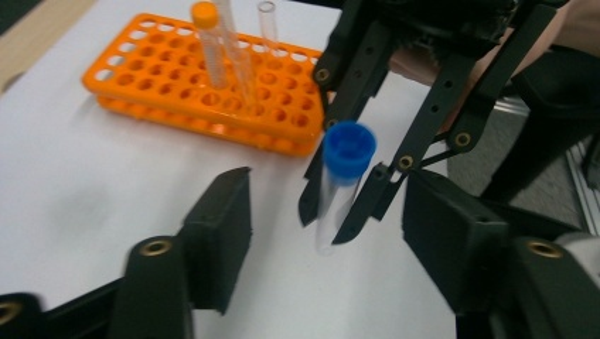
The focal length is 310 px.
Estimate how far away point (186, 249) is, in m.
0.071
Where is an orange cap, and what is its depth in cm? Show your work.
Pixel: (205, 13)
Endpoints: (191, 15), (217, 15)
Apparent span = 217 - 191 = 26 px
True span ≈ 1.9 cm
Depth = focal length × true span / apparent span = 310 × 1.9 / 26 = 22.7 cm
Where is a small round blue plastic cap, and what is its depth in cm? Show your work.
Pixel: (348, 141)
Endpoints: (350, 122), (350, 178)
Apparent span = 178 - 122 = 56 px
True span ≈ 1.9 cm
Depth = focal length × true span / apparent span = 310 × 1.9 / 56 = 10.5 cm
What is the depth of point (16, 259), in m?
0.255
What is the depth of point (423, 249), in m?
0.088
